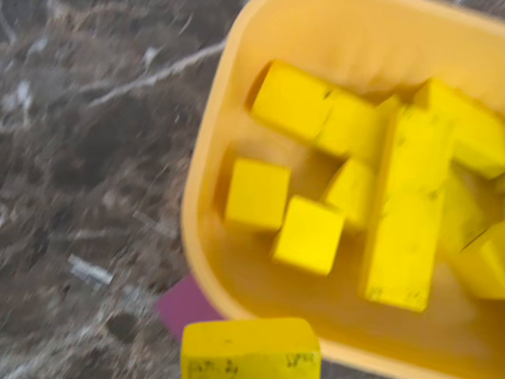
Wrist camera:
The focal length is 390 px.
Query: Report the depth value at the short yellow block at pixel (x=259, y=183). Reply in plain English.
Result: Approximately 0.200 m.
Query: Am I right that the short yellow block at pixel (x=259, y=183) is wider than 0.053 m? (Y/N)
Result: N
